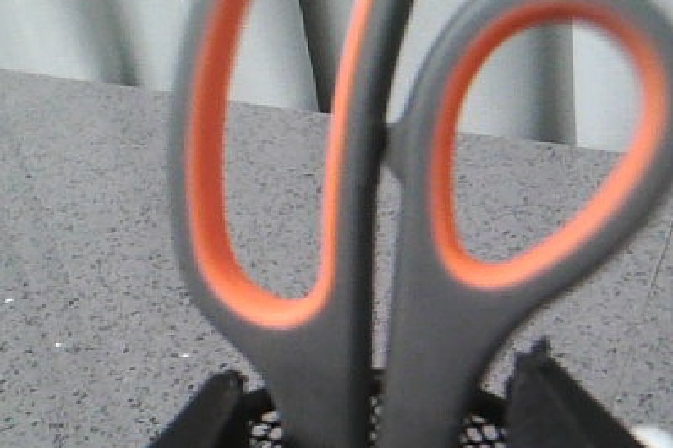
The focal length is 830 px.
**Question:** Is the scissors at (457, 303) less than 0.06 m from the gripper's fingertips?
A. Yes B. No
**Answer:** A

